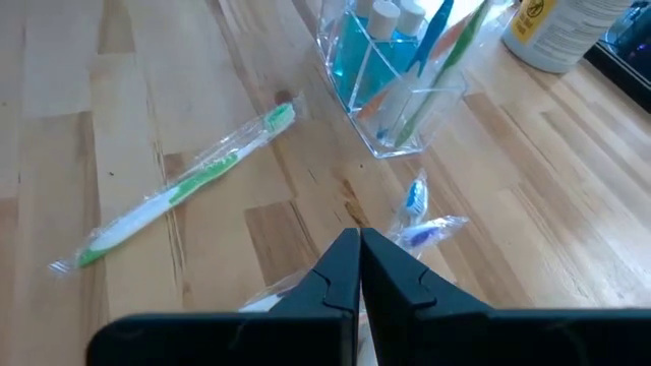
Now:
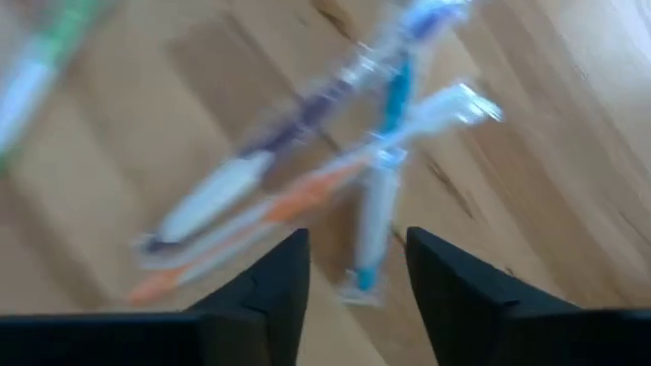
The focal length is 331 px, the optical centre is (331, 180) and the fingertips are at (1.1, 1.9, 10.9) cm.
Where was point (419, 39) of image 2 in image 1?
[413, 246]
